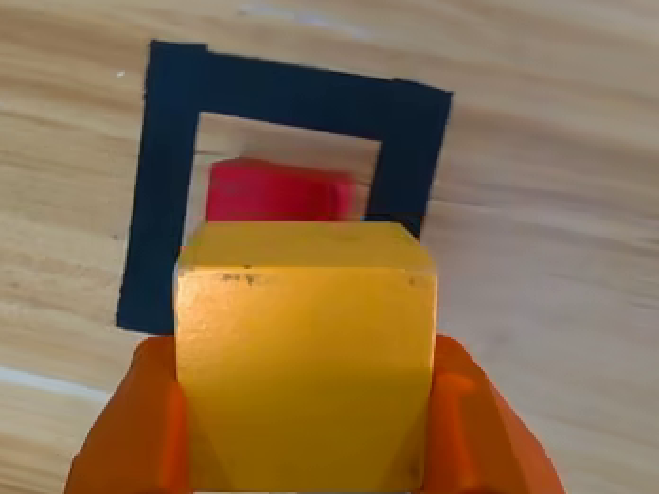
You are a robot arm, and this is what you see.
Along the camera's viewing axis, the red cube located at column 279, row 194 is 24.6 cm out.
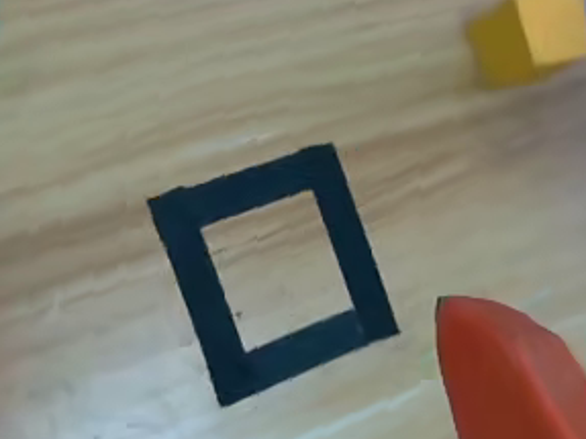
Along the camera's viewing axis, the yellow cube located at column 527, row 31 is 42.8 cm out.
